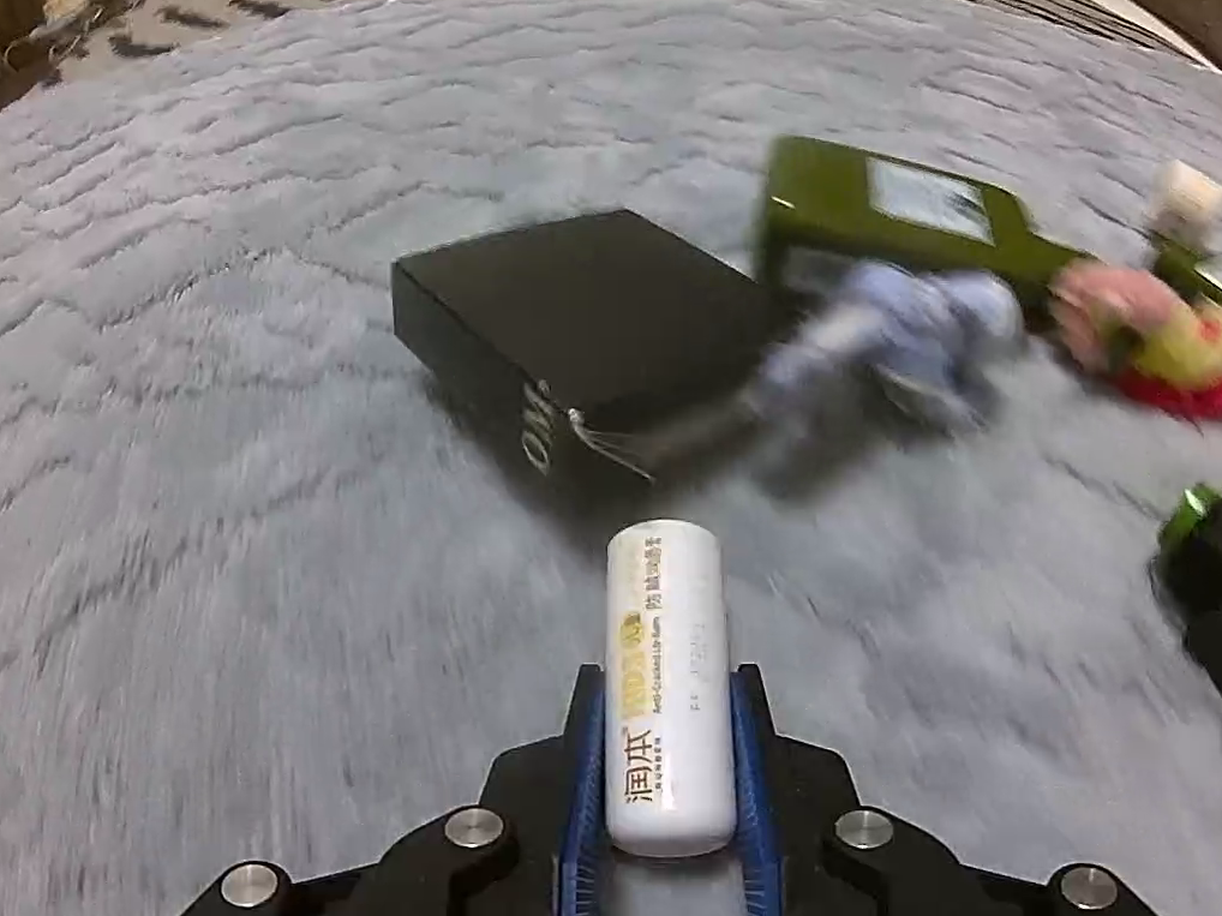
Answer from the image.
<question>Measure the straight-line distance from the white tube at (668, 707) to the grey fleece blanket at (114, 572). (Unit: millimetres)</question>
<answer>125 mm</answer>
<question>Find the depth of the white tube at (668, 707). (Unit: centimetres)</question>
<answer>10.5 cm</answer>
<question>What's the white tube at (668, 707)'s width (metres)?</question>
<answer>0.018 m</answer>
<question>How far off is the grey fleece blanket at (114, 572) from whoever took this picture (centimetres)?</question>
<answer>12.9 cm</answer>
